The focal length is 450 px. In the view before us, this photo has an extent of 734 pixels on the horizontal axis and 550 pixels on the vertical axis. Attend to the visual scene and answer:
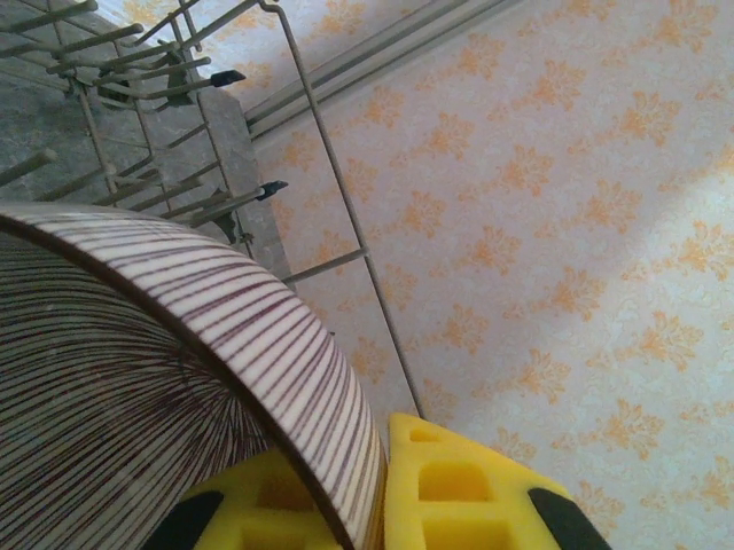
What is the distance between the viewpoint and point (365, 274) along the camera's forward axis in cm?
55.1

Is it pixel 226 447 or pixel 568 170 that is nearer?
pixel 226 447

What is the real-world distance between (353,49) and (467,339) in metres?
0.362

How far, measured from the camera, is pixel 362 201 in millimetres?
555

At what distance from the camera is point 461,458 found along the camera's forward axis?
0.072 meters

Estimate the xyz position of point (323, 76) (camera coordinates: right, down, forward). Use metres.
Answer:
(-0.058, -0.237, 0.543)

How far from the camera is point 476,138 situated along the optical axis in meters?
0.506

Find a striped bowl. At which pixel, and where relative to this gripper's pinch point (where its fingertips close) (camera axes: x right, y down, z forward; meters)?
(139, 379), offset (-0.061, -0.007, 0.022)

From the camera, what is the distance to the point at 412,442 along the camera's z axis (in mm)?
78

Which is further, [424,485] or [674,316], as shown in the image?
[674,316]

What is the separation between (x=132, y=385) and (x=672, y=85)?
527 millimetres

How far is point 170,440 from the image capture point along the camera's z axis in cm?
12.0

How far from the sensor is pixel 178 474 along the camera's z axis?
119 mm

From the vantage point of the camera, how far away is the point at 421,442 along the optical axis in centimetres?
7.8

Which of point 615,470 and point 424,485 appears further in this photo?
point 615,470

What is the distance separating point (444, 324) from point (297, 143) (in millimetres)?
303

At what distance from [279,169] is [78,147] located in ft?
0.997

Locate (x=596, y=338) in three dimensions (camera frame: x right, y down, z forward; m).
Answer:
(0.231, 0.069, 0.456)
